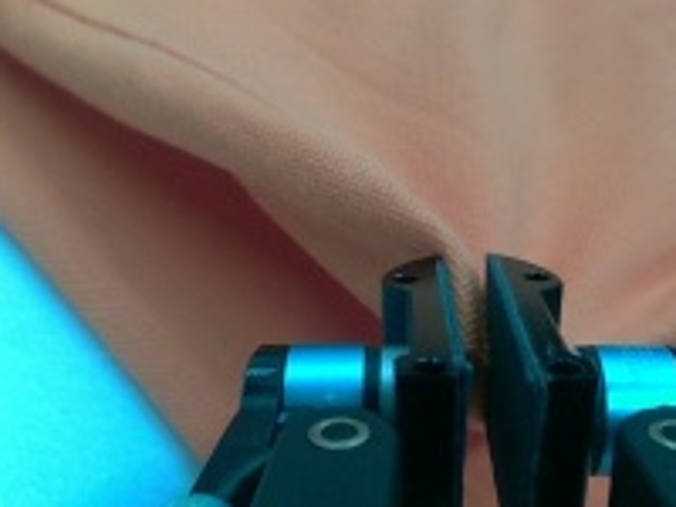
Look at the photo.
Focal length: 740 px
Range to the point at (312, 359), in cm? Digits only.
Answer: 8.9
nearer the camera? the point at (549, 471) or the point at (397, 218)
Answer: point at (549, 471)
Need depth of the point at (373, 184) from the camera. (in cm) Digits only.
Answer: 12.5
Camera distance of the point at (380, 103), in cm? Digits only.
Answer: 19.0
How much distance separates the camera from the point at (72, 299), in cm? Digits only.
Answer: 15.1
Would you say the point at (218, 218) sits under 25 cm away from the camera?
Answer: Yes.
